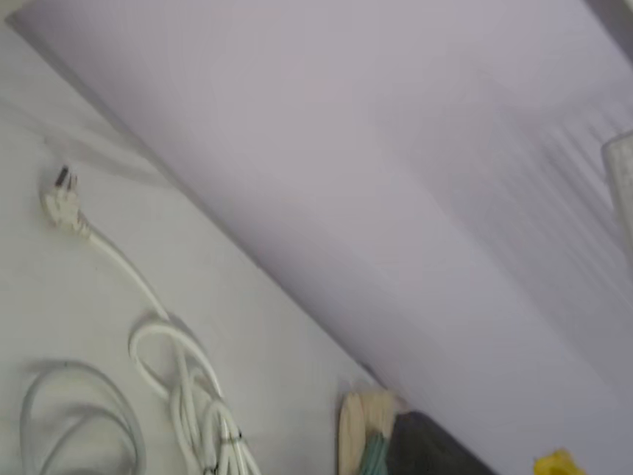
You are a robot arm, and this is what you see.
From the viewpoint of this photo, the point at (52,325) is 0.364 m away.
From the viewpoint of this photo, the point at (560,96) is 0.440 m away.
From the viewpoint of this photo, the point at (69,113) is 0.443 m away.
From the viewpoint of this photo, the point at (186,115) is 0.490 m away.
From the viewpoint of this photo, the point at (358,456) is 0.601 m away.
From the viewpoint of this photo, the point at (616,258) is 0.535 m away.
